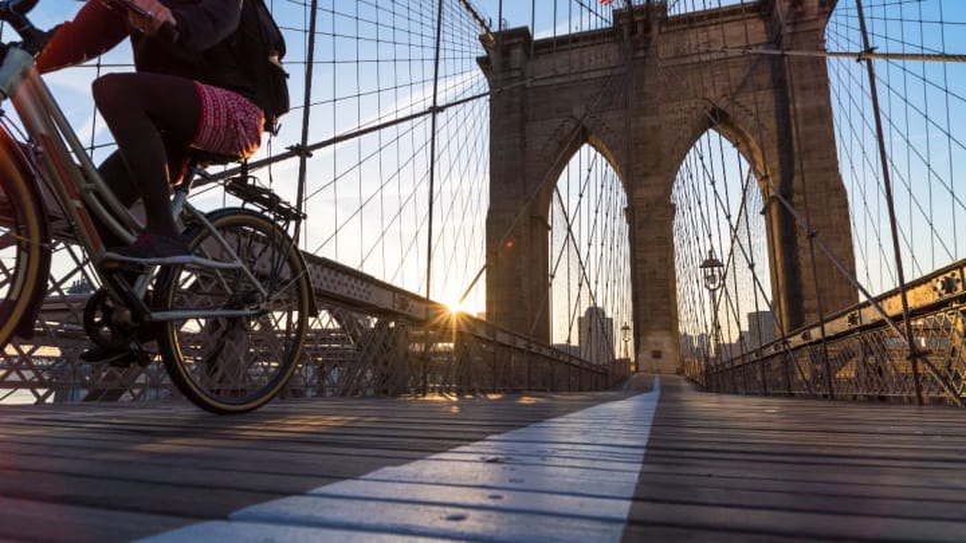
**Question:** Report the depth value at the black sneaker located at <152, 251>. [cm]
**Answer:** It's roughly 173.6 cm from the lens.

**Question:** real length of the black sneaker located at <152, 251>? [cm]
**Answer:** About 22.8 cm.

